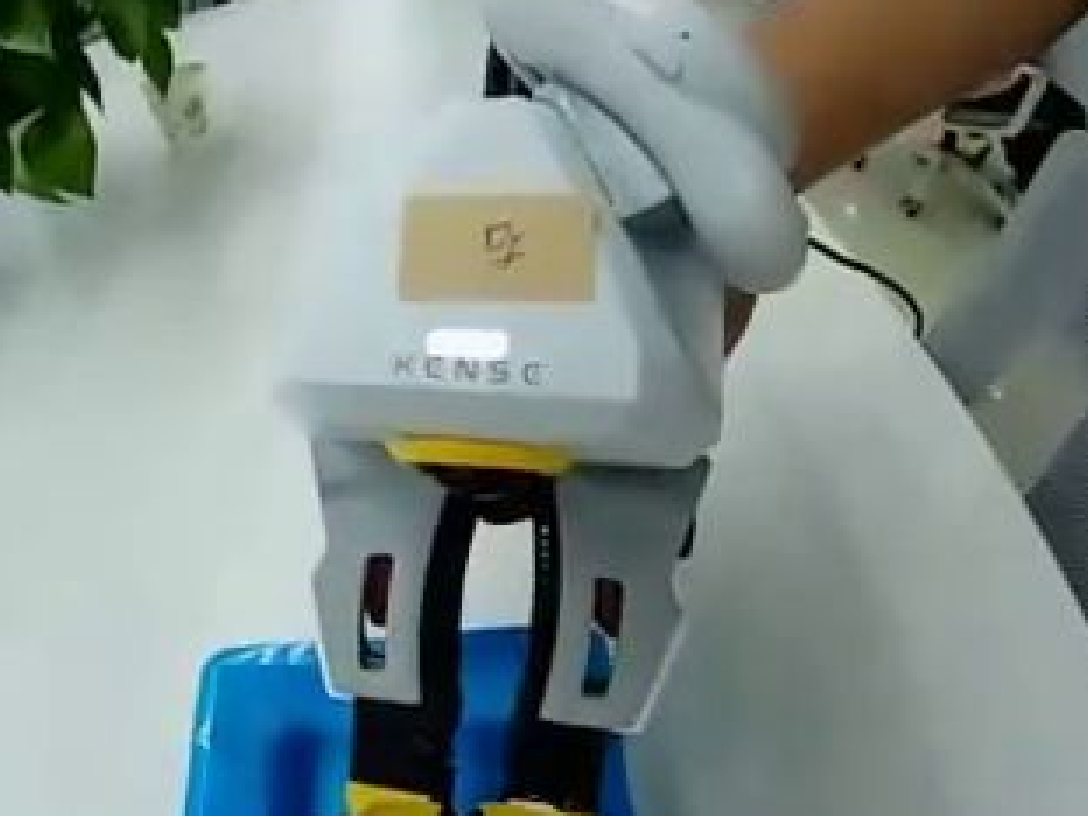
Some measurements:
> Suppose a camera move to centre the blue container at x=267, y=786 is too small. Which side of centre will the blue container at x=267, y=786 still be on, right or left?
Left
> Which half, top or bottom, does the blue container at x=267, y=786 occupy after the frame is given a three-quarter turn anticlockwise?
Top
